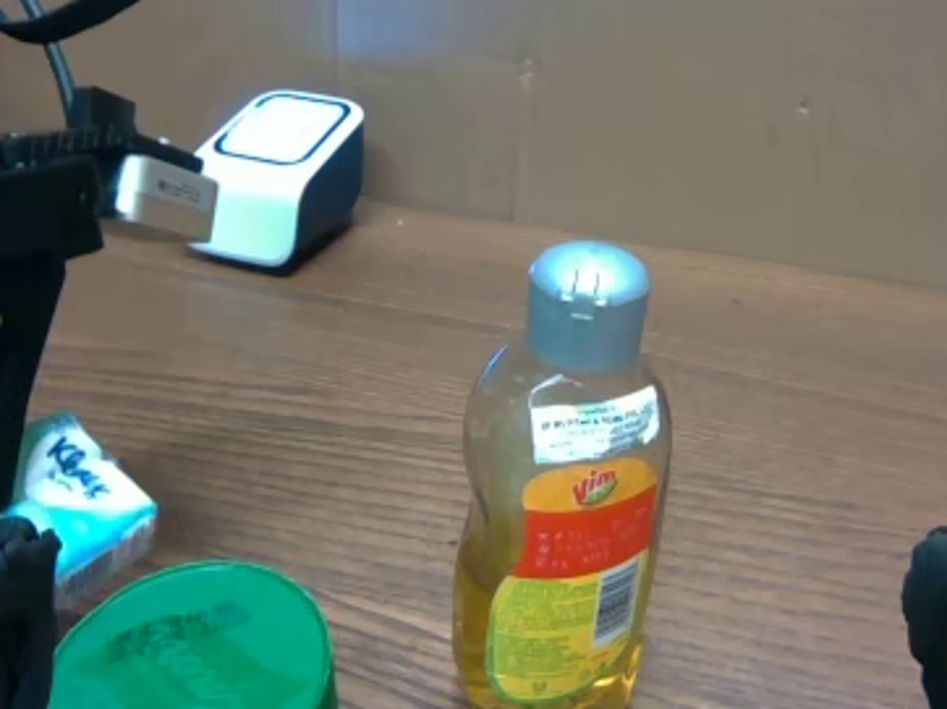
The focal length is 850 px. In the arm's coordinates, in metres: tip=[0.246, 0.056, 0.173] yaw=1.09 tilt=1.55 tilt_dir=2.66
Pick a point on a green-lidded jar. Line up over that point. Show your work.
Green-lidded jar: at (200, 652)
Going straight down, the gripper lands: below the picture
Offset right in the picture ~ -0.066 m
Offset up in the picture ~ 0.068 m
Picture right, in the arm's axes = (cos(yaw), sin(yaw)) = (cos(1.09), sin(1.09)) = (0.462, 0.887)
Picture up, in the arm's axes = (-sin(yaw), cos(yaw)) = (-0.887, 0.462)
Move = offset right * picture right + offset up * picture up = -0.066 * (0.462, 0.887) + 0.068 * (-0.887, 0.462) = (-0.091, -0.027) m
Target = tip + move = (0.246, 0.056) + (-0.091, -0.027) = (0.155, 0.029) m
Length of the move = sqrt((-0.091)**2 + (-0.027)**2) = 0.095 m
Lined up already (within 0.02 m)? 0.095 >= 0.02, so no
